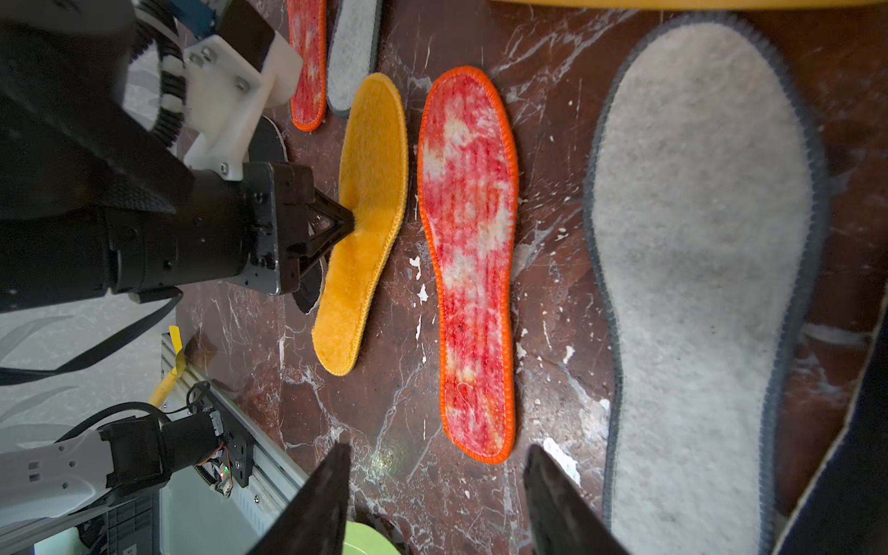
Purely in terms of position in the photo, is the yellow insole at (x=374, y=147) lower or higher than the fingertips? Higher
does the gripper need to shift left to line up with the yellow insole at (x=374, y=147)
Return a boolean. True
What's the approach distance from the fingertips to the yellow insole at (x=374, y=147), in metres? 0.200
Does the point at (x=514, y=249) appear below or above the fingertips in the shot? Above
